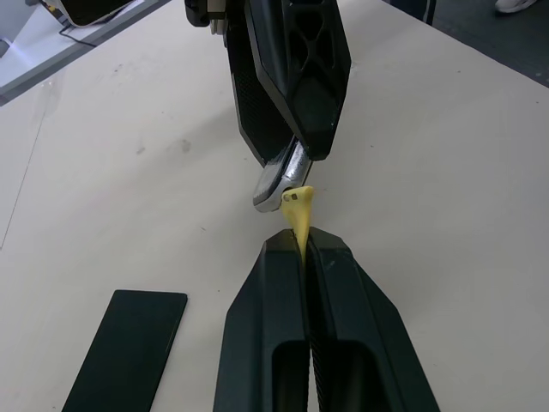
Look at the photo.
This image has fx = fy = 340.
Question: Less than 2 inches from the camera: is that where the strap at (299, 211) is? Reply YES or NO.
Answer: NO

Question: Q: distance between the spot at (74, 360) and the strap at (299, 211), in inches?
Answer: distance from the spot at (74, 360) to the strap at (299, 211) is roughly 7.6 inches

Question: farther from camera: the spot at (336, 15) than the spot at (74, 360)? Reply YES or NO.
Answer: NO

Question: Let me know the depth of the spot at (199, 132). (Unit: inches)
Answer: In this image, the depth of the spot at (199, 132) is roughly 12.0 inches.

